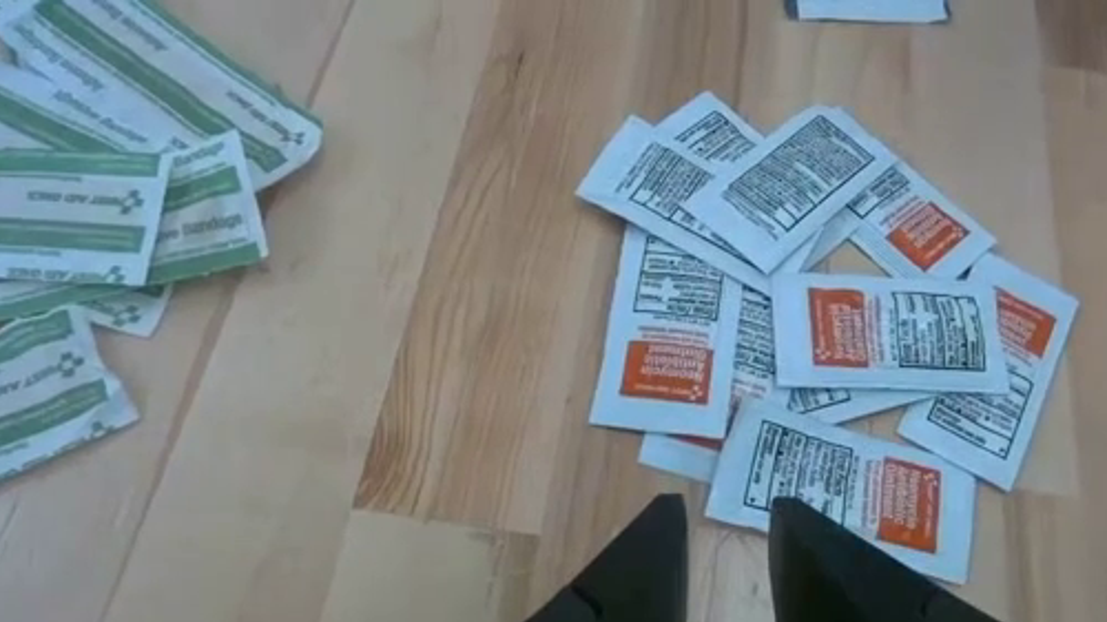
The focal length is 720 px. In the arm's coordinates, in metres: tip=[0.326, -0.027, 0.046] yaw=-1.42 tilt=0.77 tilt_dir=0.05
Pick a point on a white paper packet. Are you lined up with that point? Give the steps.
White paper packet: pixel (43, 401)
Where the gripper would land if lowered vertically: (677, 584)
Gap right in the image ≈ -0.146 m
Gap up in the image ≈ 0.037 m
Image right, in the arm's axes = (cos(yaw), sin(yaw)) = (cos(-1.42), sin(-1.42)) = (0.150, -0.989)
Image up, in the arm's axes = (-sin(yaw), cos(yaw)) = (0.989, 0.150)
Move = gap right · image right + gap up · image up = -0.146 · (0.150, -0.989) + 0.037 · (0.989, 0.150) = (0.015, 0.150) m
Goal = tip + move = (0.326, -0.027) + (0.015, 0.150) = (0.341, 0.123) m
Length of the move = √(0.015² + 0.150²) = 0.151 m
Lined up (within 0.02 m)? 0.151 ≥ 0.02, so no
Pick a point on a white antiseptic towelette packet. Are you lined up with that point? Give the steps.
White antiseptic towelette packet: pixel (671, 333)
Where the gripper would land if lowered vertically: (677, 584)
Gap right in the image ≈ -0.001 m
Gap up in the image ≈ 0.062 m
Image right, in the arm's axes = (cos(yaw), sin(yaw)) = (cos(-1.42), sin(-1.42)) = (0.150, -0.989)
Image up, in the arm's axes = (-sin(yaw), cos(yaw)) = (0.989, 0.150)
Move = gap right · image right + gap up · image up = -0.001 · (0.150, -0.989) + 0.062 · (0.989, 0.150) = (0.061, 0.010) m
Goal = tip + move = (0.326, -0.027) + (0.061, 0.010) = (0.387, -0.017) m
Length of the move = √(0.061² + 0.010²) = 0.062 m
Lined up (within 0.02 m)? 0.062 ≥ 0.02, so no
